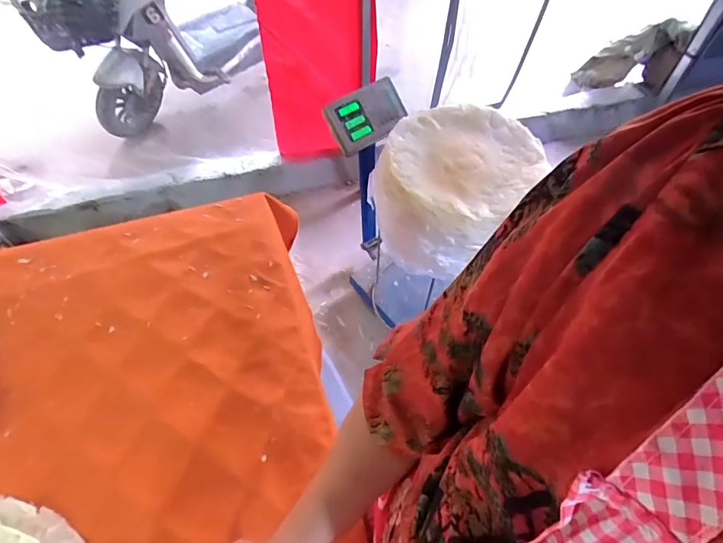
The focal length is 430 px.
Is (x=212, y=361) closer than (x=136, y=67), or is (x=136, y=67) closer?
(x=212, y=361)

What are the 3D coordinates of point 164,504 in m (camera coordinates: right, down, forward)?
(-0.235, 0.277, 0.510)

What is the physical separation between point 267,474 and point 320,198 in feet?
4.94

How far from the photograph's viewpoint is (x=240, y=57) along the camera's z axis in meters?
2.04

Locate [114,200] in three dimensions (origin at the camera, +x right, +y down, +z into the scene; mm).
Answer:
(-1040, -299, 1797)

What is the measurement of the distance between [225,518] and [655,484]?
49.5cm

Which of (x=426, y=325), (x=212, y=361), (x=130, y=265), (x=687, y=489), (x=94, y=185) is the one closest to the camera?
(x=687, y=489)

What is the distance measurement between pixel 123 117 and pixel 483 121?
176.8cm

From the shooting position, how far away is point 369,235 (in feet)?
5.17

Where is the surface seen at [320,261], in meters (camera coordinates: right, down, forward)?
(-0.164, -0.038, 1.690)

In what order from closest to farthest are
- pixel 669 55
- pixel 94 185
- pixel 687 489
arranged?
1. pixel 687 489
2. pixel 94 185
3. pixel 669 55

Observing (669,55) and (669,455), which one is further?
(669,55)

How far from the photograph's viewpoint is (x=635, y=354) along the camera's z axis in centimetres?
15.2

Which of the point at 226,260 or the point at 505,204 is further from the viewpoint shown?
the point at 505,204

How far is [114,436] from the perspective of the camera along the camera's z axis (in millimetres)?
549

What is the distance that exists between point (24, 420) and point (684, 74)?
2.79 meters

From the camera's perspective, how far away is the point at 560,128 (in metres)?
2.12

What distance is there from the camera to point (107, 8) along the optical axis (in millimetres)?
1646

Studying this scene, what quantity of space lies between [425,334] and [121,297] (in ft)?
1.85

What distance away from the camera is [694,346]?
0.461 ft

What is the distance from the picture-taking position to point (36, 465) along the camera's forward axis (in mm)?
522

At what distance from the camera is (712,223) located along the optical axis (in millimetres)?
142

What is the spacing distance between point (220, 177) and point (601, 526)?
1.85m
